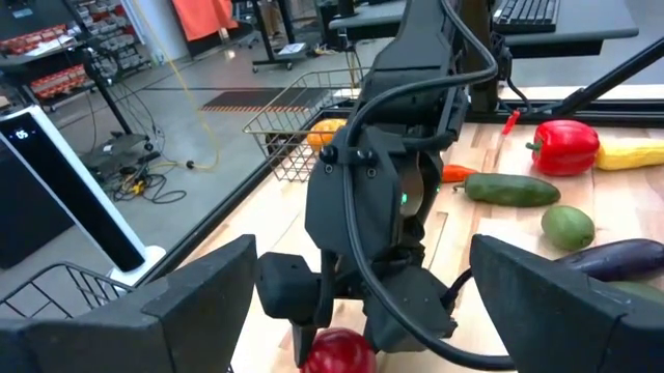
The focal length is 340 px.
In a NumPy image array indexed as img[row, col] with row 0 at the top, is the row index of the red tomato-like fruit at [342, 353] smaller than that of the green cucumber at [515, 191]?
a) no b) yes
a

Suppose you list the objects from nearest to farthest relative to the camera. Is the green cucumber listed later than the red tomato-like fruit at [342, 353]?
a) yes b) no
a

Suppose the image is rotated 180 degrees. Which of the green cucumber or the red tomato-like fruit at [342, 353] would end up nearer the bottom edge?
a) the green cucumber b) the red tomato-like fruit
a

Which half of the picture (left or right) would you mask so that the green cucumber stays visible?
a) right b) left
b

If the red tomato-like fruit at [342, 353] is nudged a bit to the right in the camera view, does the horizontal gap between it and the green cucumber shrink?
a) no b) yes
b

A gripper starting at the camera moves straight at a fixed speed. Which of the red tomato-like fruit at [342, 353] or the green cucumber takes more time to reach?
a) the green cucumber b) the red tomato-like fruit
a

